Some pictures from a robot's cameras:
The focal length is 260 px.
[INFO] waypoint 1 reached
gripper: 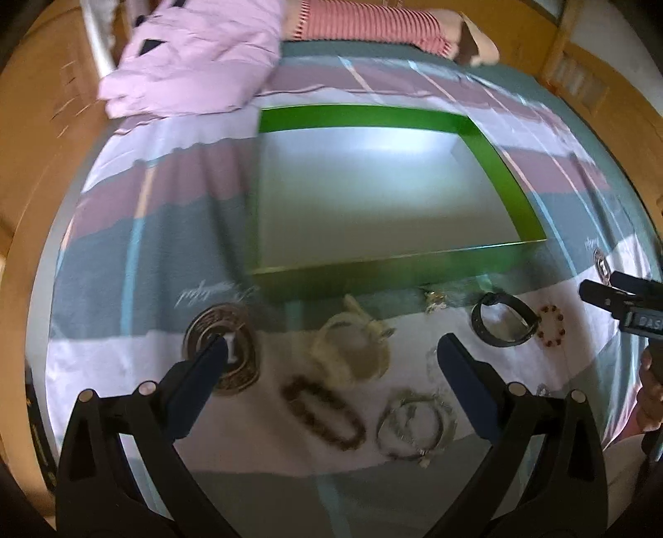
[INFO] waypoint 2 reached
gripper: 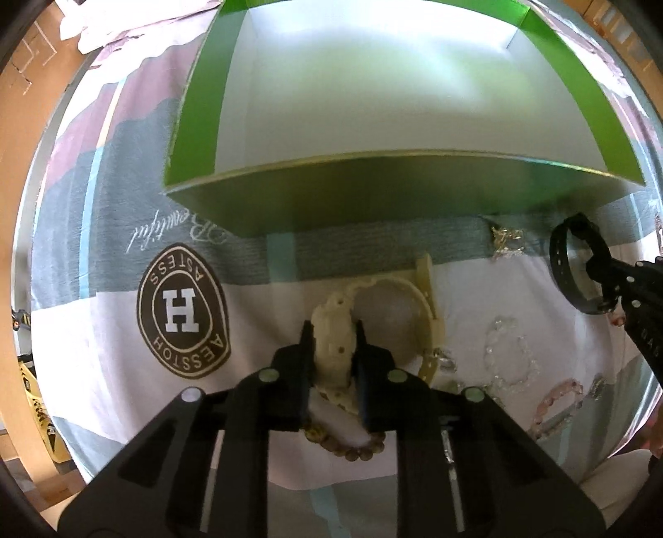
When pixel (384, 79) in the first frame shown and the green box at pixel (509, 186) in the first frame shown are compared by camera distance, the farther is pixel (384, 79) in the first frame shown.
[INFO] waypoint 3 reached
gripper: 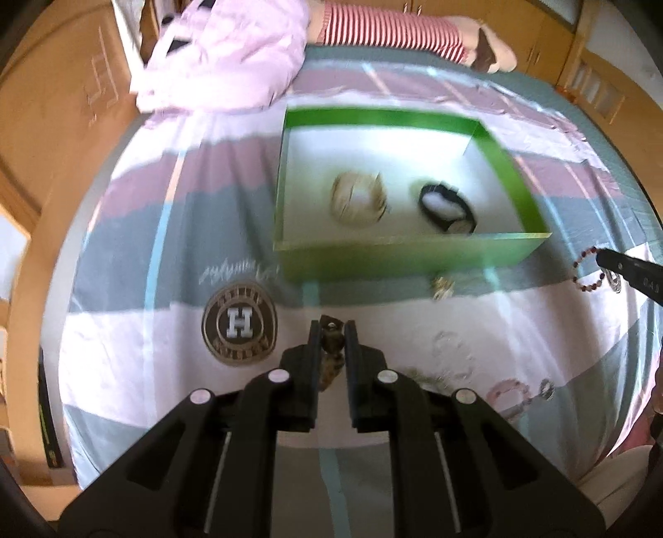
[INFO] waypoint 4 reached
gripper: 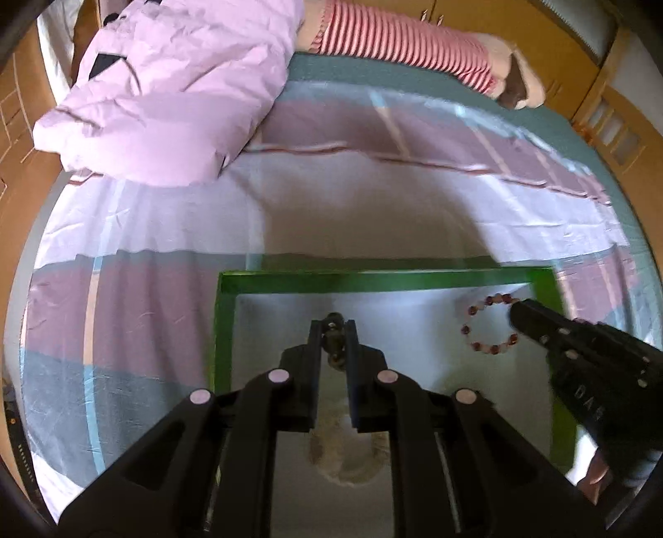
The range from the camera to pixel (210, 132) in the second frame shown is ten centimetres.
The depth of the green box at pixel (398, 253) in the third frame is twenty centimetres.
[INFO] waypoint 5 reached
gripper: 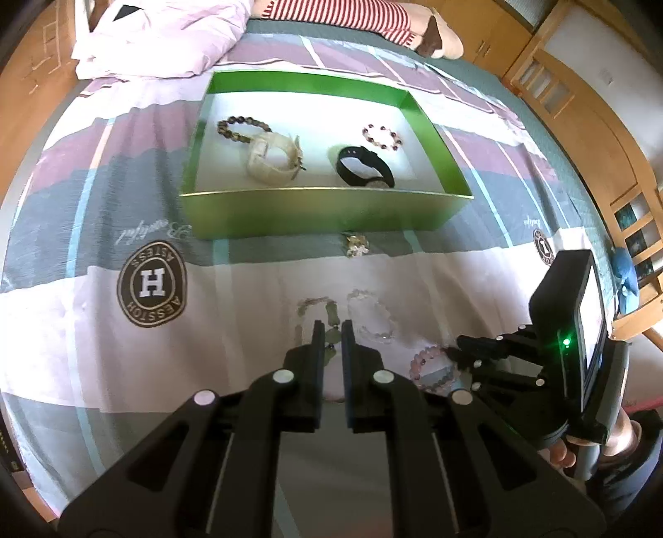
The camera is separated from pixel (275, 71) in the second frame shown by fifteen centimetres.
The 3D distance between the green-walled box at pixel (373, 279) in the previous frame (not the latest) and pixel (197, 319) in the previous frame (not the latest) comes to fifteen centimetres.
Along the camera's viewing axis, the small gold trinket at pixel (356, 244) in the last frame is twenty-five centimetres out.
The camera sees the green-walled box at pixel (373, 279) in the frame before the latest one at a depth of sixteen centimetres.
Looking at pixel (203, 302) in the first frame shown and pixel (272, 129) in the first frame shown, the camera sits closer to pixel (203, 302) in the first frame shown.
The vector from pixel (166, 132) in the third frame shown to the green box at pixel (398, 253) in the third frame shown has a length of forty-nine centimetres.
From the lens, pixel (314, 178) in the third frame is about thirty centimetres away.
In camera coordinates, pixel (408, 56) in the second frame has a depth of fifteen centimetres.
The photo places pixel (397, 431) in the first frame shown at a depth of eighteen centimetres.
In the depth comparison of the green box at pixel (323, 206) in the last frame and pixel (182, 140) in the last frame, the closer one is the green box at pixel (323, 206) in the last frame.
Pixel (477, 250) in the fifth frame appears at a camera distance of thirty centimetres.
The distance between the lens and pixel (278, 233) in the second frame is thirteen centimetres.
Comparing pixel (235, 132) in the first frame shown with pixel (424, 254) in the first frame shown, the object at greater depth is pixel (235, 132) in the first frame shown.
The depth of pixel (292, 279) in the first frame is seventeen centimetres.
